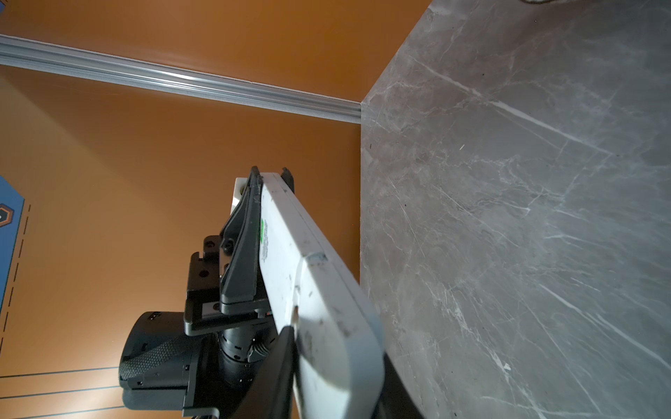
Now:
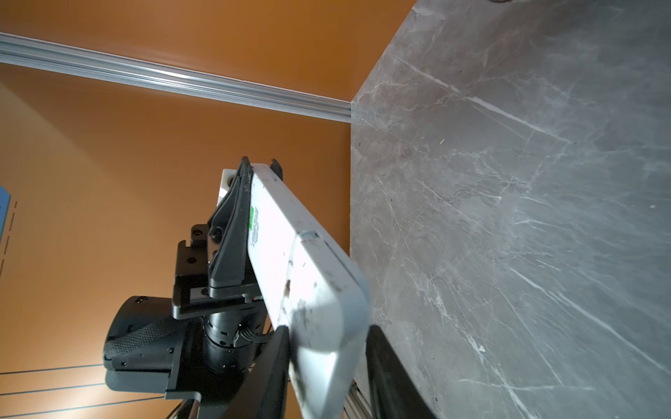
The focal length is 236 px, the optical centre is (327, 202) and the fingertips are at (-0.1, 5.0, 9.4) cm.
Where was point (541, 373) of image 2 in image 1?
[576, 399]
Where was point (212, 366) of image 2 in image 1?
[228, 381]
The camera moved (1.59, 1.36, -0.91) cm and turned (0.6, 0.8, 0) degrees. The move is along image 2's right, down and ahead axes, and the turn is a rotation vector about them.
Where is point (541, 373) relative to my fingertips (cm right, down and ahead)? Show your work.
In image 1: (576, 399)
Lens distortion: small
Corrected for the turn = (576, 399) rotated by (-0.6, -0.8, 0) degrees = (571, 400)
Shift in x = 571 − 541 = 30 px
Pixels from centre = 571 − 327 = 244 px
Depth = (focal length × move right − pixels from centre × move ahead) ÷ shift = (236 × 1.59 − 244 × (-0.91)) ÷ 30 = (375.24 − (-222.04)) ÷ 30 = 597.28 ÷ 30 = 19.9 cm
Right of the camera ≈ 18.1 cm
Down from the camera ≈ 13.5 cm
Offset = (right, down, depth) − fingertips = (18.1, 13.5, 19.9) − (-0.1, 5.0, 9.4) = (18.2, 8.5, 10.5) cm
Would the fingertips close on that exact spot? no
